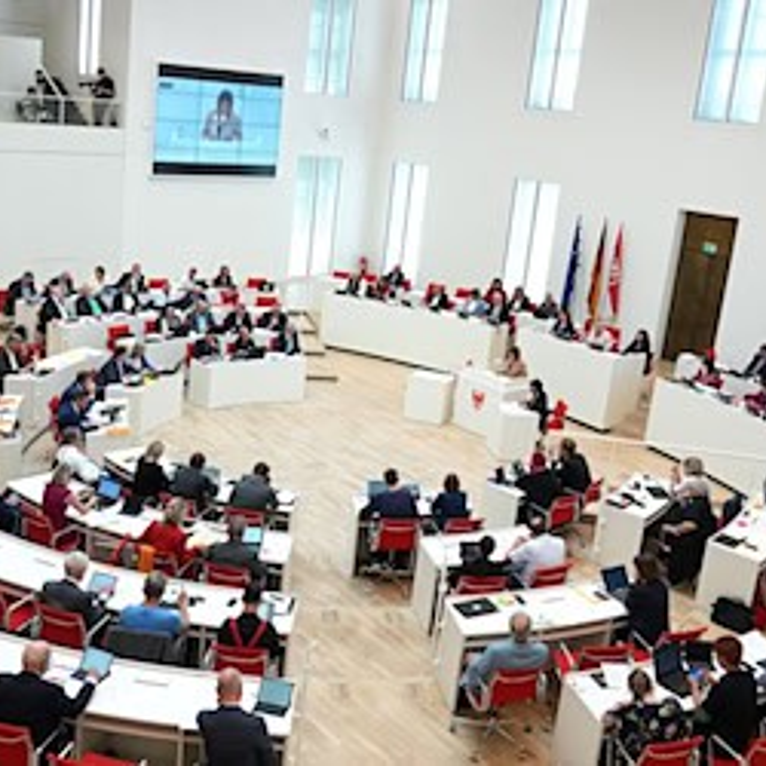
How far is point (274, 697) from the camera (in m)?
7.332
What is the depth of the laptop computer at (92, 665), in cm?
753.1
